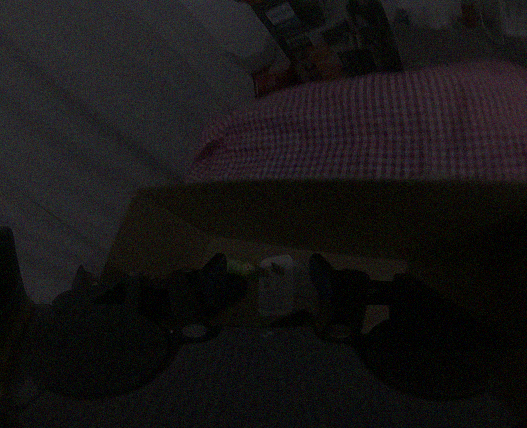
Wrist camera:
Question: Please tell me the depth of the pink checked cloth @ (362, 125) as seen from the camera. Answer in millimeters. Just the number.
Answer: 223

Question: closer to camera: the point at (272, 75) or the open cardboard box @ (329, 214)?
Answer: open cardboard box @ (329, 214)

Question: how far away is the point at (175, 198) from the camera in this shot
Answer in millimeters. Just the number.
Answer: 198

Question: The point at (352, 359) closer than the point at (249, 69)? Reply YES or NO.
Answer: YES.

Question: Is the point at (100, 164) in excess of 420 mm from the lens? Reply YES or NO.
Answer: YES.

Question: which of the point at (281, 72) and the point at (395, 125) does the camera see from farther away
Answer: point at (281, 72)

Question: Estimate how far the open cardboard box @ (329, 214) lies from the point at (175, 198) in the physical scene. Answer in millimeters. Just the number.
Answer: 129

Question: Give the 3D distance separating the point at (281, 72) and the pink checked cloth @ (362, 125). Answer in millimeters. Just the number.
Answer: 1010

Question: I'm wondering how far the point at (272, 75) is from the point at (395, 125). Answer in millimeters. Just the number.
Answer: 1057

